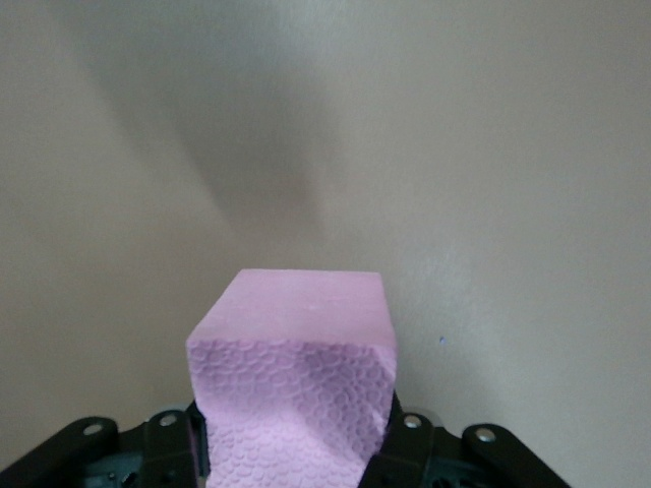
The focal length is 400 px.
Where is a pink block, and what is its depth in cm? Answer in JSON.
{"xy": [292, 353], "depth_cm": 10.5}
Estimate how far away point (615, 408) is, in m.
0.322
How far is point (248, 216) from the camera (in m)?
0.284
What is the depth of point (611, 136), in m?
0.262
